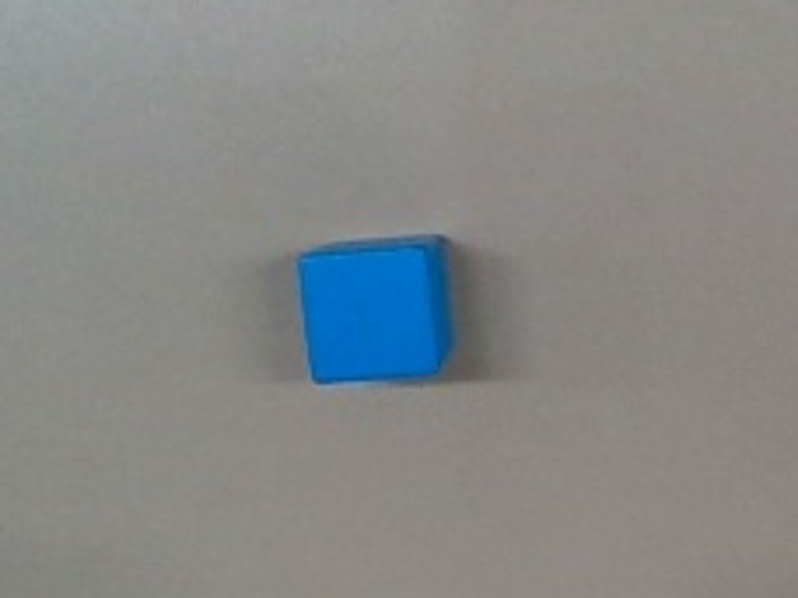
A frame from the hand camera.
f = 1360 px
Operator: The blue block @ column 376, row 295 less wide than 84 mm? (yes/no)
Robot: yes
